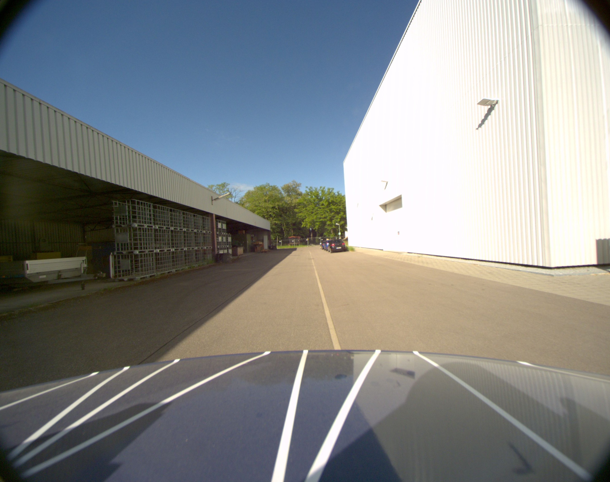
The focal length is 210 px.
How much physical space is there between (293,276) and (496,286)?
720cm

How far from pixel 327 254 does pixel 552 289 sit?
1841cm

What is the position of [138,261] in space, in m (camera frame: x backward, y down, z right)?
(-9.72, 0.82, -7.59)

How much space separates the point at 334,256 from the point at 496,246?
12.4m

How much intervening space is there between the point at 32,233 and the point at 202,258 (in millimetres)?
14839

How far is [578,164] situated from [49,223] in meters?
31.8

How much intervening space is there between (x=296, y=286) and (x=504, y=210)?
795cm

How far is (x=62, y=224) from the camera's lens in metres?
18.9

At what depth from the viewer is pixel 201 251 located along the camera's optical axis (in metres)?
17.4

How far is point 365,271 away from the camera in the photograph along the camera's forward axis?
32.5ft

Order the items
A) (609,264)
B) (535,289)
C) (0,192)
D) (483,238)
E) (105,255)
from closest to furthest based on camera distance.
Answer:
(535,289)
(609,264)
(483,238)
(105,255)
(0,192)

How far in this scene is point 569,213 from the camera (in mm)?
6238

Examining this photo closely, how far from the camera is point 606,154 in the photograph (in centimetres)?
621

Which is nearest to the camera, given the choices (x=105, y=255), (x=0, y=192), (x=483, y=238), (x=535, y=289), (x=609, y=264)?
(x=535, y=289)

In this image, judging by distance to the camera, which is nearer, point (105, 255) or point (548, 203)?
point (548, 203)

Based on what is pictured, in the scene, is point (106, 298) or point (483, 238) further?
point (483, 238)

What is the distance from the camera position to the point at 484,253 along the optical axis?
861 cm

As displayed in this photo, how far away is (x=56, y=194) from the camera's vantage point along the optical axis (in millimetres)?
12445

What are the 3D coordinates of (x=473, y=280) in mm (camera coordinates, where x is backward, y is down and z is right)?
(-6591, 1135, 5138)

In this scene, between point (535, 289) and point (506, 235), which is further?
point (506, 235)

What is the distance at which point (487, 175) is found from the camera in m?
8.23

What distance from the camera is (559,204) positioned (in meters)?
6.23

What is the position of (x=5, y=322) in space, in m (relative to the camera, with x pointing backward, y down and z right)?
(-4.85, 1.78, -6.82)
